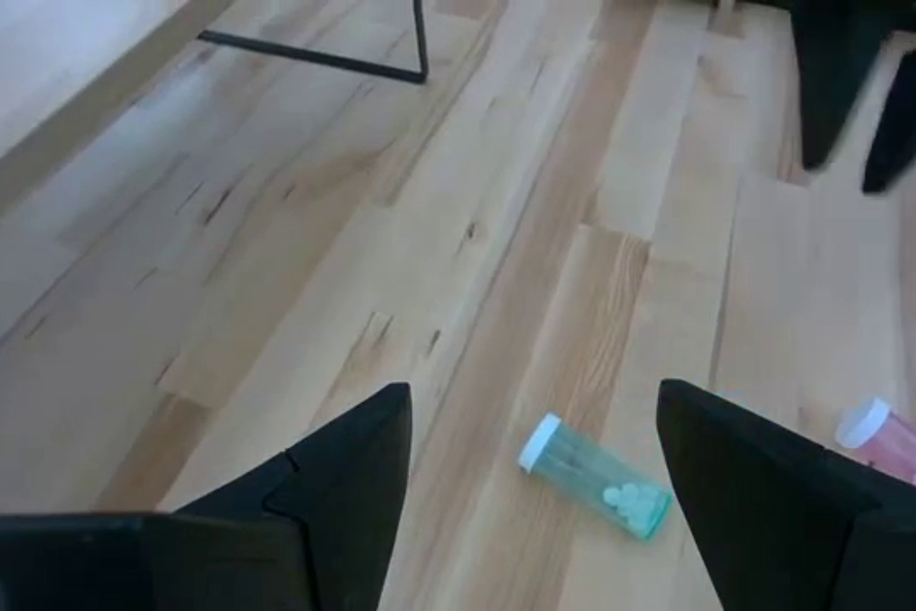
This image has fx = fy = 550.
Input: How far do I shift left or right to line up with the pink bottle (mm)? Format: JSON Positive means right.
Output: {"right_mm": 176}
Input: Distance the end effector must still advance to come level with the pink bottle (mm)? Format: JSON
Output: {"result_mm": 113}
Input: Along the gripper frame's vertical axis, how far is the pink bottle from where the gripper points (mm)? Format: JSON Count up as positive.
Output: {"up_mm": -87}
